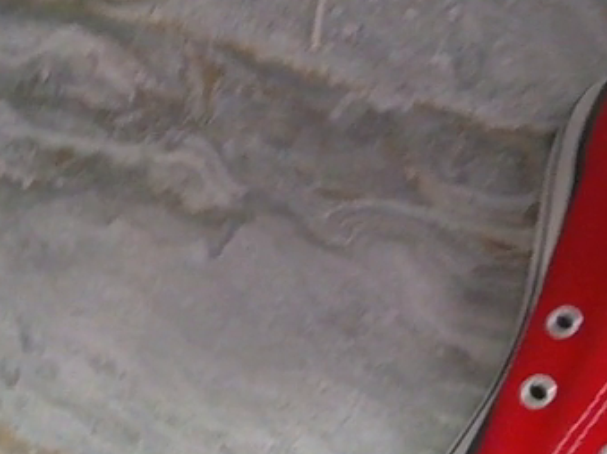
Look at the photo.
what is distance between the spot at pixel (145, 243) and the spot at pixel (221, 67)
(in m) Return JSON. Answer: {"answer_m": 0.060}
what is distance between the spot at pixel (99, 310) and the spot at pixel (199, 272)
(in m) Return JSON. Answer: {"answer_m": 0.029}
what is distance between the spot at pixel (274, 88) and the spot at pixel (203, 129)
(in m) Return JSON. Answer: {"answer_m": 0.026}
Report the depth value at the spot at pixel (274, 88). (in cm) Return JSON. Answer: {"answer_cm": 22.3}
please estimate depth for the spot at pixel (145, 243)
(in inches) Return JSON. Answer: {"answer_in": 8.0}
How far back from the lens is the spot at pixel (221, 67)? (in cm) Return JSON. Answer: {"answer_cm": 22.2}
